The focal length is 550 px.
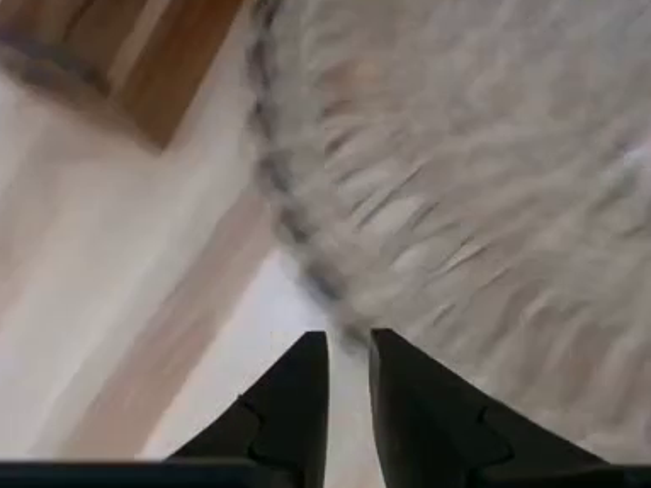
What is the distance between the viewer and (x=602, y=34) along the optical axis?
0.227m

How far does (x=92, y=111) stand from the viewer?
0.229 meters

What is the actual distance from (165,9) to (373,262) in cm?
12.6

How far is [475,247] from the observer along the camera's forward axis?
0.216 metres

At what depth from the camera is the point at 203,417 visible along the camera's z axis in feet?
0.716

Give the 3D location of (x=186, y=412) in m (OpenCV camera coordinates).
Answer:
(-0.057, 0.068, 0.219)

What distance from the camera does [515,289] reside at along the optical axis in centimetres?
21.1

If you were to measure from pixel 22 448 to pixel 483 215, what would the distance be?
21.4 cm

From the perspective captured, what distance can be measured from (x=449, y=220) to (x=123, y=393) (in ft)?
0.497

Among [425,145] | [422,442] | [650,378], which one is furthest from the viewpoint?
[425,145]

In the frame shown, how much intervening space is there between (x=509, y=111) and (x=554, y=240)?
0.055m

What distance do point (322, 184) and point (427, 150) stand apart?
0.148ft

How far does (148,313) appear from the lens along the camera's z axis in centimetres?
23.0

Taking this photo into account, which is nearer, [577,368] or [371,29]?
[577,368]

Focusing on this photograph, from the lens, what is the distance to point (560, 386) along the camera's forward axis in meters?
0.201

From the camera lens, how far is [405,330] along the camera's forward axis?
0.212m

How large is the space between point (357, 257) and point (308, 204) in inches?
1.19

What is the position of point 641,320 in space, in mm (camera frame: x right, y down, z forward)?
(114, 28, 203)

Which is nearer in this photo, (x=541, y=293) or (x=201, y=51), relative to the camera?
(x=541, y=293)

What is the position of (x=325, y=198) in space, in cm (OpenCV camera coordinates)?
(0.0, -1.9, 22.8)

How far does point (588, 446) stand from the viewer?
0.641 feet

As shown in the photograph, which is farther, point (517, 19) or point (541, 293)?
point (517, 19)

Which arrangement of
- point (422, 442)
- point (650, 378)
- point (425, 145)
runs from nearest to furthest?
1. point (422, 442)
2. point (650, 378)
3. point (425, 145)
